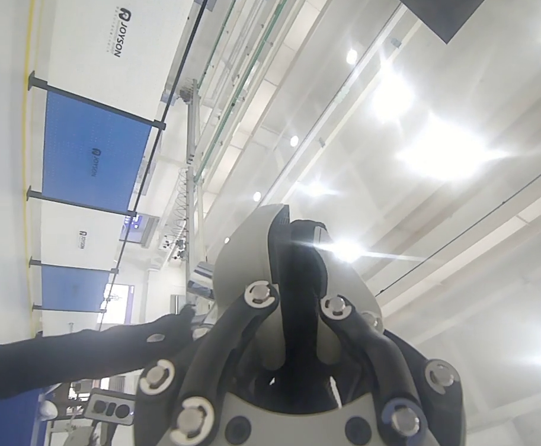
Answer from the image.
Seen from the camera, which is farther off, the spot at x=283, y=64 or the spot at x=7, y=106? Return JSON. -> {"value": "spot at x=283, y=64"}
hey which is further back, the spot at x=438, y=425 or the spot at x=539, y=320
Return JSON. -> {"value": "spot at x=539, y=320"}
Need the camera-distance difference: the spot at x=478, y=297 minus the spot at x=377, y=416. Use m. Roughly is fine. Return JSON. -> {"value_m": 4.3}
